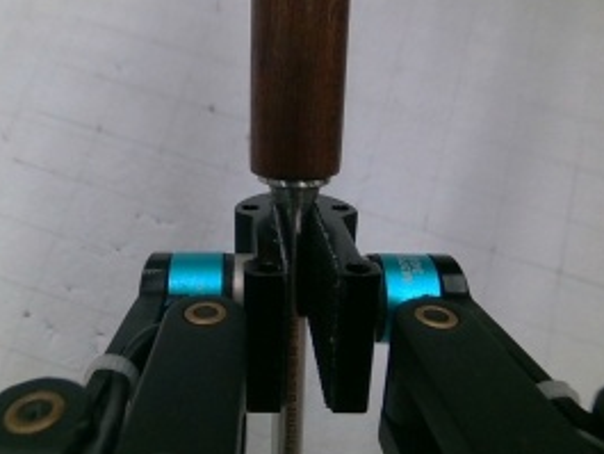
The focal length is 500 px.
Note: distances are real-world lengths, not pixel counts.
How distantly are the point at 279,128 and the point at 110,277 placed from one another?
97mm

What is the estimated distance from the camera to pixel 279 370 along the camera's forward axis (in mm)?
85

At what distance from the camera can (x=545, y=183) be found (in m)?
0.18

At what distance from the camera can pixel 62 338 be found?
15.1 centimetres

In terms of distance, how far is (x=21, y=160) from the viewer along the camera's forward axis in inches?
6.32

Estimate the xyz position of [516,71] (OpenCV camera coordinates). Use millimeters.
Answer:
(79, -58, 193)

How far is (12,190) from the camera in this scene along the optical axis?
158 mm

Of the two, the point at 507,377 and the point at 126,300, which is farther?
the point at 126,300

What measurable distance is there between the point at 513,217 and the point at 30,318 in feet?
0.55

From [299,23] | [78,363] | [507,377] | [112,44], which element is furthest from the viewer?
[112,44]

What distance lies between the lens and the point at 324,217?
91mm

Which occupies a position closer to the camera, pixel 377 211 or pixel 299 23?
pixel 299 23

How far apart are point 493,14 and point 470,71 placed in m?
0.03

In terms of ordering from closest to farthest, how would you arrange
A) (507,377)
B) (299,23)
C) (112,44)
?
(507,377) < (299,23) < (112,44)

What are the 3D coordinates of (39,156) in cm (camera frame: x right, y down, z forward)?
(-9.1, -2.5, 16.2)

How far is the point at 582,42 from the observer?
0.20m

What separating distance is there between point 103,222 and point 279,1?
107mm

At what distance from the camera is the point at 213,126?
173mm

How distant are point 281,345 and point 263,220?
2.4 centimetres

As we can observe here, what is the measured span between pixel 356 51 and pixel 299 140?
112mm

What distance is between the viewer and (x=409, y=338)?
0.222ft

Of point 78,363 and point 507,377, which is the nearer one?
point 507,377

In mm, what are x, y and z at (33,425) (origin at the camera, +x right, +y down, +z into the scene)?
(-29, 22, 51)
